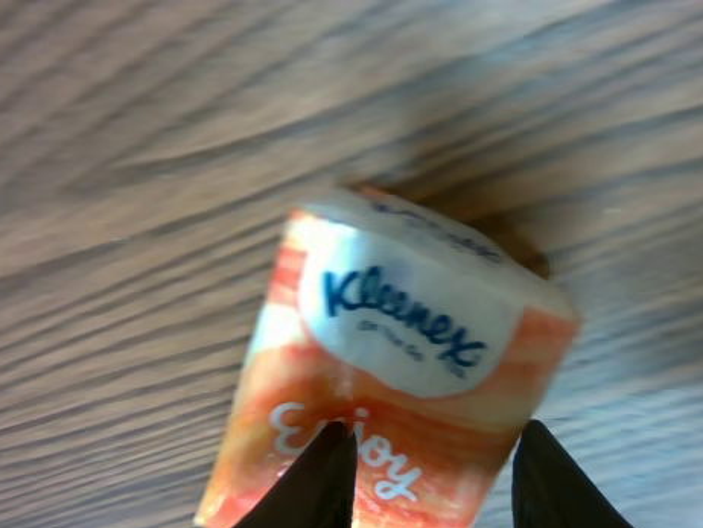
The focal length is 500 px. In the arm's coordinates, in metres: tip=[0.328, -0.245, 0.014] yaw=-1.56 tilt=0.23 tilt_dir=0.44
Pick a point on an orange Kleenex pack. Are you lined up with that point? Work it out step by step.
Orange Kleenex pack: pixel (414, 335)
Going straight down, the gripper lands at: (422, 450)
Gap right in the image ≈ -0.001 m
Gap up in the image ≈ 0.026 m
Image right, in the arm's axes = (cos(yaw), sin(yaw)) = (cos(-1.56), sin(-1.56)) = (0.011, -1.000)
Image up, in the arm's axes = (-sin(yaw), cos(yaw)) = (1.000, 0.011)
Move = gap right * image right + gap up * image up = -0.001 * (0.011, -1.000) + 0.026 * (1.000, 0.011) = (0.026, 0.001) m
Target = tip + move = (0.328, -0.245) + (0.026, 0.001) = (0.354, -0.244) m
Length of the move = sqrt(0.026^2 + 0.001^2) = 0.026 m
Lined up (within 0.02 m)? 0.026 >= 0.02, so no
